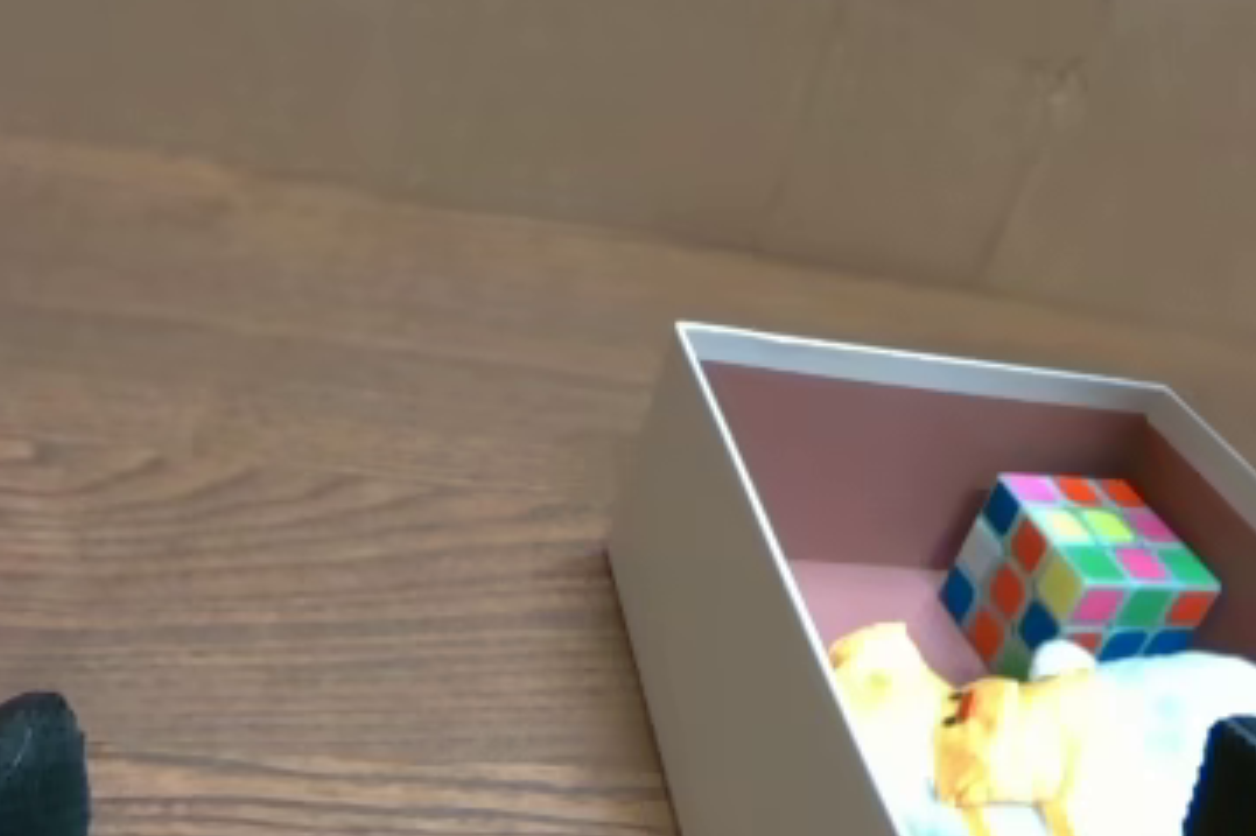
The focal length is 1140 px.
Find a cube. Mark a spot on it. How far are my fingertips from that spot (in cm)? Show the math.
Where the fingertips would meet: at (632, 752), depth ~ 9.5 cm
Cube: at (1079, 571), depth ~ 35.5 cm
Forward = object depth - fingertip depth = 35.5 - 9.5 = 26.0 cm
Right of the fingertips ~ 13.7 cm
Down from the fingertips ~ 3.6 cm
Distance = sqrt(forward**2 + right**2 + down**2) = sqrt(26.0**2 + 13.7**2 + 3.6**2) = 29.6 cm
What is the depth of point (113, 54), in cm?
53.7
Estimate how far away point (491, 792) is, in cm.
29.5
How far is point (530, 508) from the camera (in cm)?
40.0
